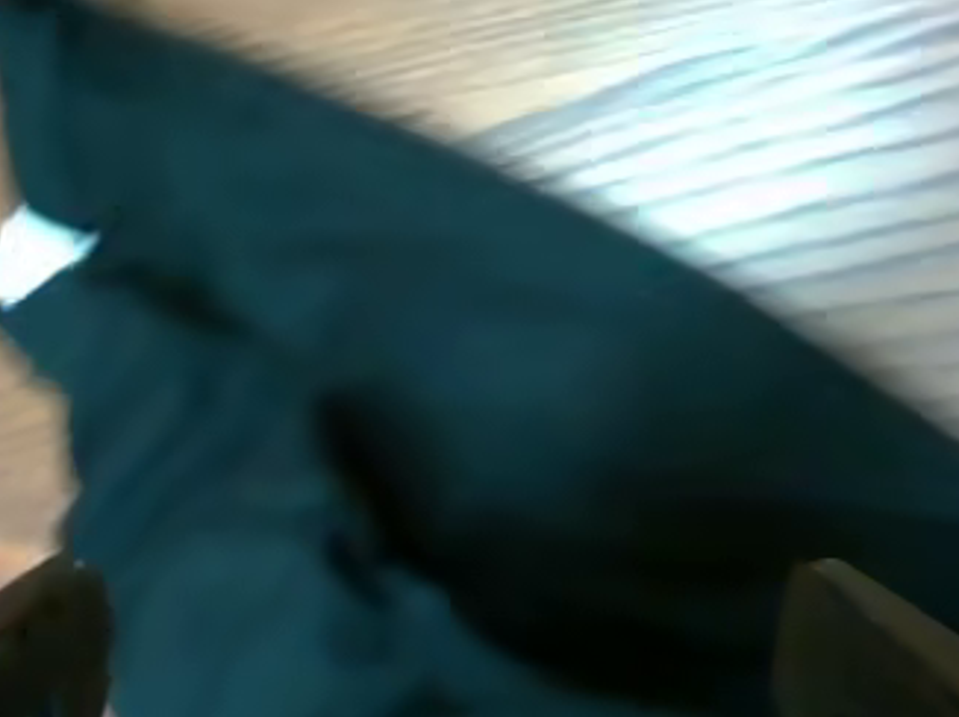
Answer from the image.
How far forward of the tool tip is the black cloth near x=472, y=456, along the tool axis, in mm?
Roughly 160 mm.
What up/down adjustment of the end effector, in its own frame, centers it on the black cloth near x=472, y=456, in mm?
Down 98 mm.
